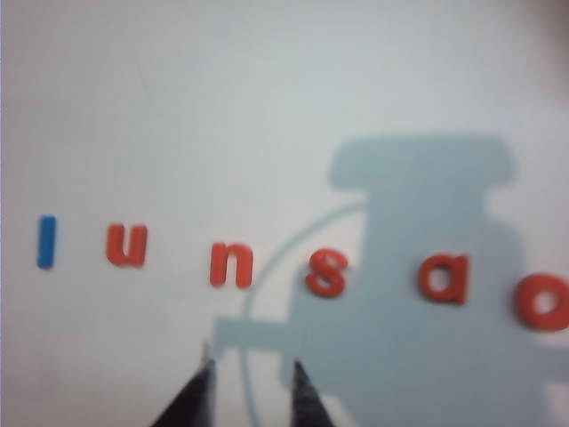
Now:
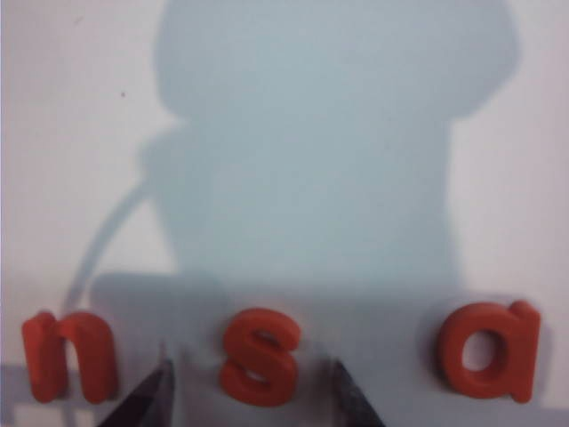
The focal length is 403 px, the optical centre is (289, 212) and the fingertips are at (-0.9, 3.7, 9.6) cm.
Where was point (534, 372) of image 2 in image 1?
[466, 289]
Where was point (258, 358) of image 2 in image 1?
[326, 270]
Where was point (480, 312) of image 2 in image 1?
[439, 256]
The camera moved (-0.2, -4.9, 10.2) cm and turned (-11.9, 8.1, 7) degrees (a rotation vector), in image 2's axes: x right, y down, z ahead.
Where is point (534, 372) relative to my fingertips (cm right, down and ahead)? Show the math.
In image 1: (466, 289)
Lens distortion: small
With the camera's turn undone = (466, 289) rotated by (11.9, -8.1, -7) degrees = (402, 185)
Shift in y = 185 - 372 = -187 px
Pixels from centre = 185 - 212 = -27 px
Depth = (focal length × move down - pixels from centre × move ahead) / shift = (403 × (-4.9) - (-27) × 10.2) / (-187) = (-1974.7 - (-275.4)) / (-187) = -1699.3 / (-187) = 9.1 cm
Right of the camera = (x - centre x) × depth / focal length = (534 - 289) × 9.1 / 403 = 5.5 cm
Down from the camera = (y - centre y) × depth / focal length = (372 - 212) × 9.1 / 403 = 3.6 cm
From the fingertips = (right, down, depth) - fingertips = (5.5, 3.6, 9.1) - (-0.9, 3.7, 9.6) = (6.4, -0.1, -0.5) cm
Between the fingers? no
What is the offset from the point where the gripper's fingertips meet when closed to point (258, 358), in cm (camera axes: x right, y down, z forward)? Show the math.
In image 1: (326, 270)
Lens distortion: small
With the camera's turn undone = (326, 270) rotated by (11.9, -8.1, -7) degrees = (270, 184)
Shift in y = 184 - 358 = -174 px
Pixels from centre = 184 - 212 = -28 px
Depth = (focal length × move down - pixels from centre × move ahead) / shift = (403 × (-4.9) - (-28) × 10.2) / (-174) = (-1974.7 - (-285.6)) / (-174) = -1689.1 / (-174) = 9.7 cm
Right of the camera = (x - centre x) × depth / focal length = (258 - 289) × 9.7 / 403 = -0.7 cm
Down from the camera = (y - centre y) × depth / focal length = (358 - 212) × 9.7 / 403 = 3.5 cm
From the fingertips = (right, down, depth) - fingertips = (-0.7, 3.5, 9.7) - (-0.9, 3.7, 9.6) = (0.2, -0.2, 0.1) cm
Between the fingers? yes
